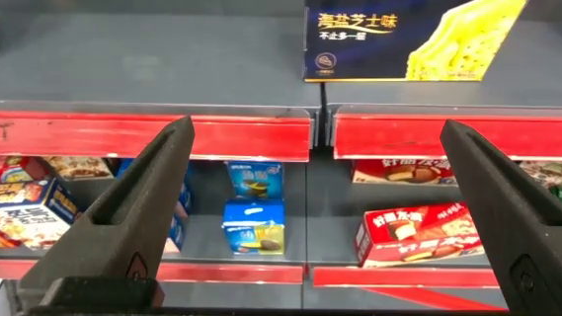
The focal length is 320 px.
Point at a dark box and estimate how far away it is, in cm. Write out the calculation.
Pixel: (411, 19)
Endpoints: (305, 20), (515, 20)
Span in the image = 515 - 305 = 210 px
Physical span ≈ 16.0 cm
Depth = focal length * physical span / span in the image = 320 * 16.0 / 210 = 24.4 cm
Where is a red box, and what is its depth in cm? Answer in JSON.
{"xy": [407, 235], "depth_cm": 50.8}
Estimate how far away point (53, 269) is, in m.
0.064
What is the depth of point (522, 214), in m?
0.079
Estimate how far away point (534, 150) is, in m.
0.280
